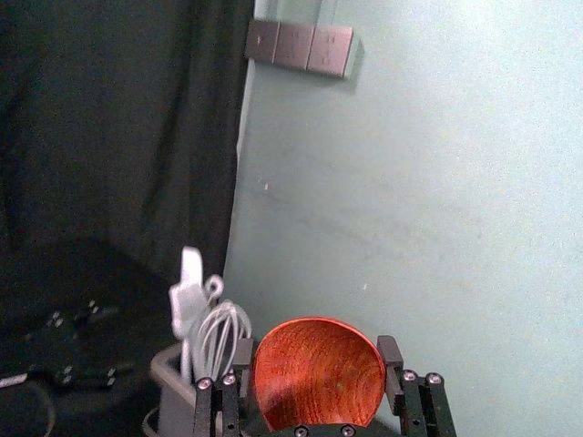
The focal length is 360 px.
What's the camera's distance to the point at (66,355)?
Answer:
~381 mm
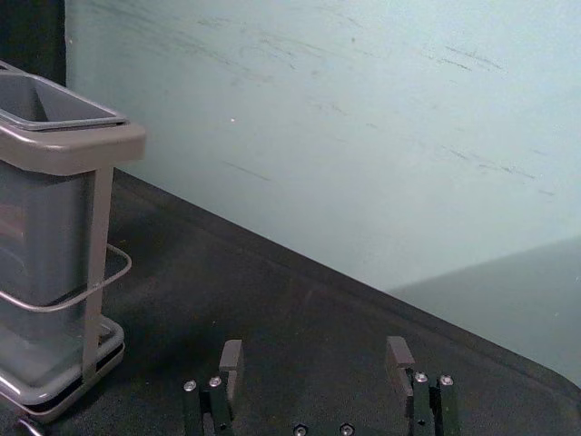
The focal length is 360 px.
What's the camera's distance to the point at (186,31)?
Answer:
~685 mm
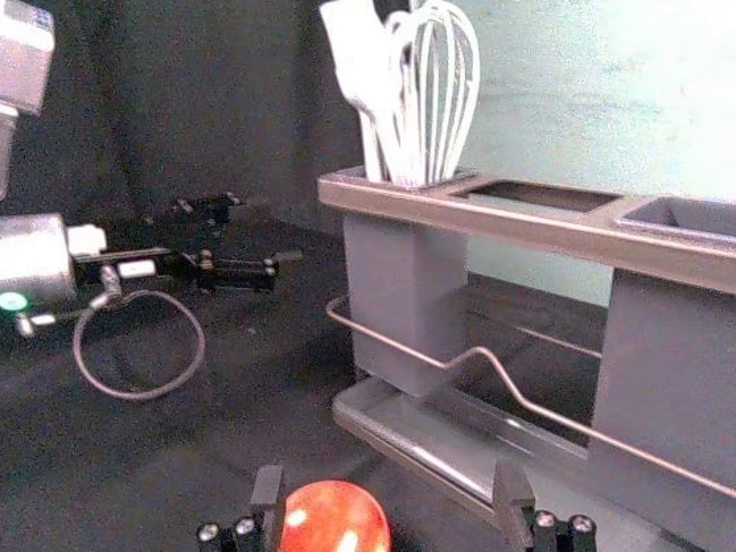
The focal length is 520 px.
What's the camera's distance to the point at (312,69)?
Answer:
~834 mm
